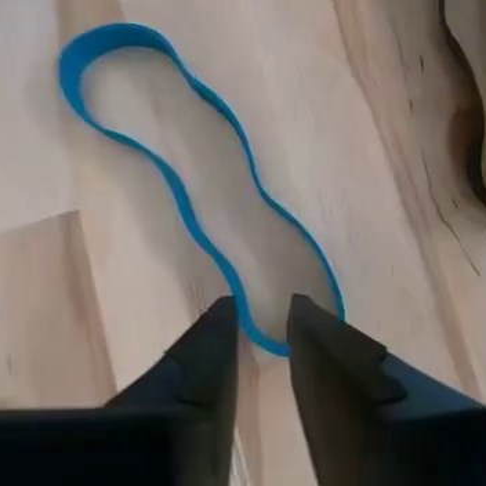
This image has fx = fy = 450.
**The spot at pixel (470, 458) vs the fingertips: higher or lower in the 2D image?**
lower

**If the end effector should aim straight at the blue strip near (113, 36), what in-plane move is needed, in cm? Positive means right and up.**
[-5.7, 6.8]

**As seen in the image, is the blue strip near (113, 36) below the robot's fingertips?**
no

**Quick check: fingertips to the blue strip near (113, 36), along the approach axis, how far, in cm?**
10.5

